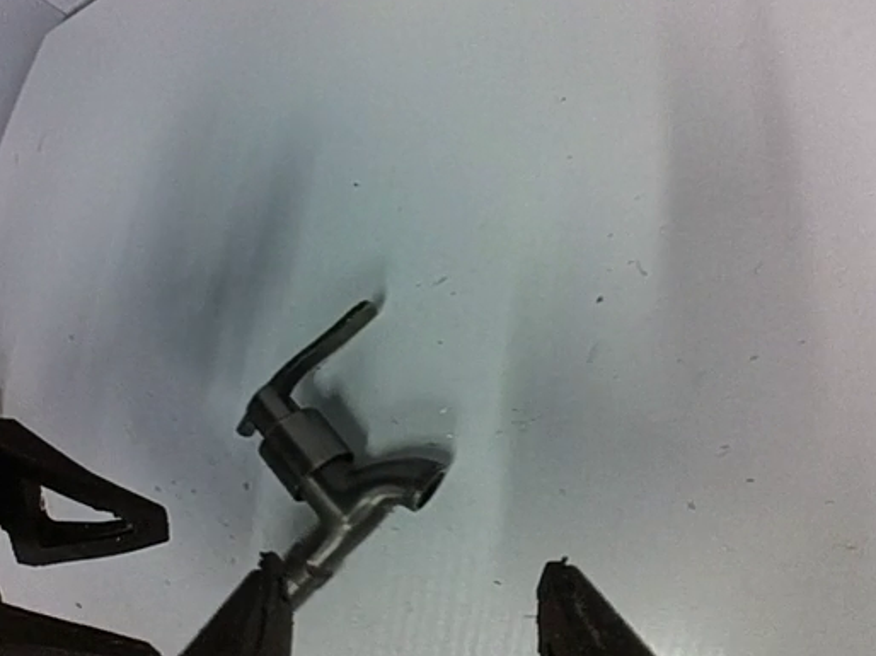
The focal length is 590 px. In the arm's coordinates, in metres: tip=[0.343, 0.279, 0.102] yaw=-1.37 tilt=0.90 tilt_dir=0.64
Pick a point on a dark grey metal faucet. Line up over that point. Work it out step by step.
Dark grey metal faucet: at (351, 496)
Going straight down, the gripper lands at: (566, 544)
Gap right in the picture ~ -0.074 m
Gap up in the picture ~ 0.018 m
Picture right, in the arm's axes = (cos(yaw), sin(yaw)) = (cos(-1.37), sin(-1.37)) = (0.199, -0.980)
Picture up, in the arm's axes = (-sin(yaw), cos(yaw)) = (0.980, 0.199)
Move = gap right * picture right + gap up * picture up = -0.074 * (0.199, -0.980) + 0.018 * (0.980, 0.199) = (0.003, 0.076) m
New position = tip + move = (0.343, 0.279) + (0.003, 0.076) = (0.346, 0.355) m
Length of the move = sqrt(0.003**2 + 0.076**2) = 0.076 m
Lined up before the move (within 0.02 m)? 0.076 >= 0.02, so no
